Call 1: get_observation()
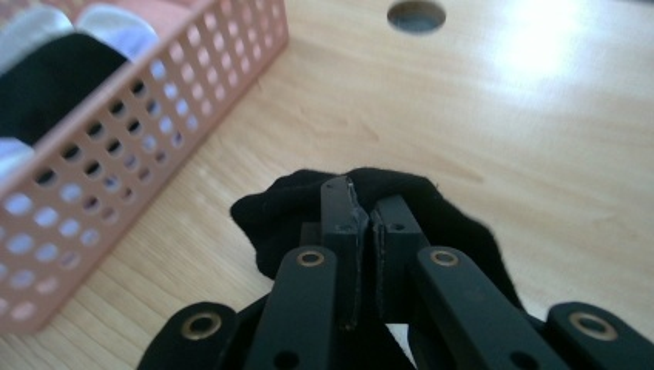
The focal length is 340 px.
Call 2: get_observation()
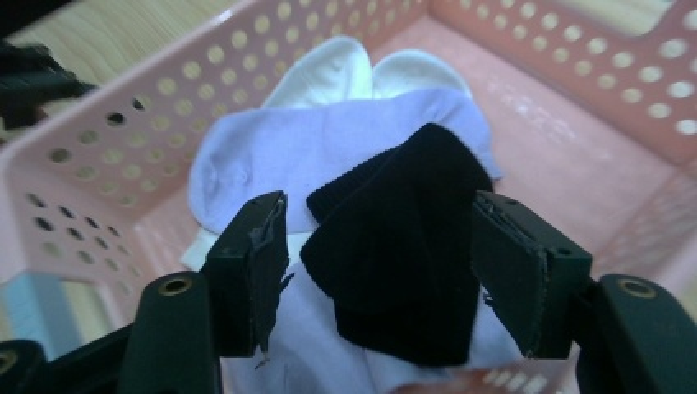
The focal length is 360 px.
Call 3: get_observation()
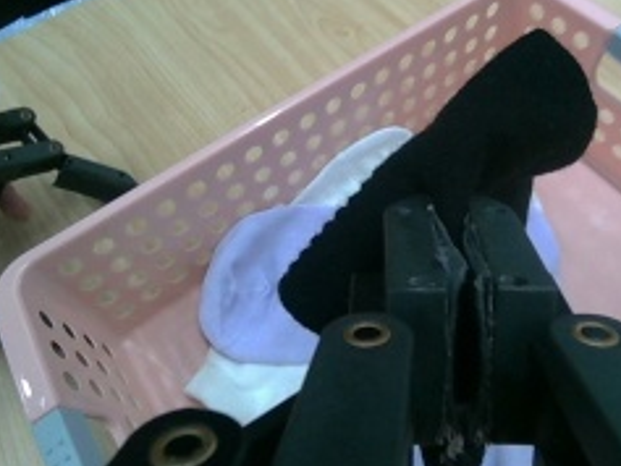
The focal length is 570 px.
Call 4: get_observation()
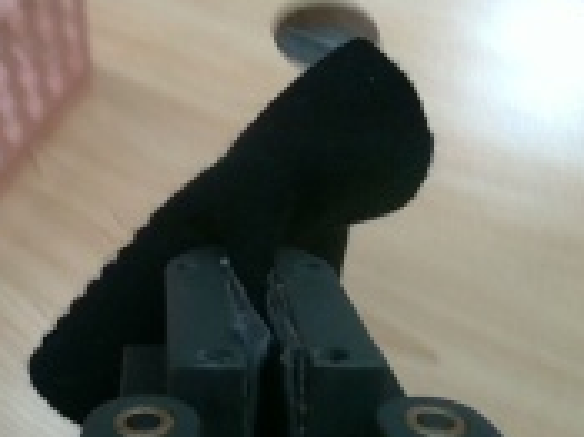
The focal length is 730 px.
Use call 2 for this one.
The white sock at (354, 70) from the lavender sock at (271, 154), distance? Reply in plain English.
The distance separating the white sock at (354, 70) and the lavender sock at (271, 154) is roughly 0.077 m.

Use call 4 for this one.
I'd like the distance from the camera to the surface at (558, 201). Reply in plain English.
From where the picture was taken, the surface at (558, 201) is about 0.313 m away.

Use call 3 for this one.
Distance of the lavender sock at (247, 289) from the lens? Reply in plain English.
The photo places the lavender sock at (247, 289) at a depth of 0.297 m.

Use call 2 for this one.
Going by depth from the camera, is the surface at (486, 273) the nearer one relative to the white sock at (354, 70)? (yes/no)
Yes.

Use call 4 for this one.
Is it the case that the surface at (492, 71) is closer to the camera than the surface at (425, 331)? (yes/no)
No.

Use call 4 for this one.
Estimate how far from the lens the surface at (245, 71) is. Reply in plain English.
The photo places the surface at (245, 71) at a depth of 0.335 m.

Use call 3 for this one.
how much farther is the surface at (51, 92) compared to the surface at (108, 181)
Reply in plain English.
The additional distance from the camera to the surface at (51, 92), beyond the surface at (108, 181), is 0.080 m.

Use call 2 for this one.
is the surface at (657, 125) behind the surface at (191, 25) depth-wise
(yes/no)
No.

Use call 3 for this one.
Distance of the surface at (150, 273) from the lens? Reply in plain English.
The surface at (150, 273) sits 0.286 m from the camera.

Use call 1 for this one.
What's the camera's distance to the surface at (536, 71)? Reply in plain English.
From where the picture was taken, the surface at (536, 71) is about 0.248 m away.

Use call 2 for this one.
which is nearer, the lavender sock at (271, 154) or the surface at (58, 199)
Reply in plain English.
Of the two, the lavender sock at (271, 154) and the surface at (58, 199), the one nearest the camera is the surface at (58, 199).

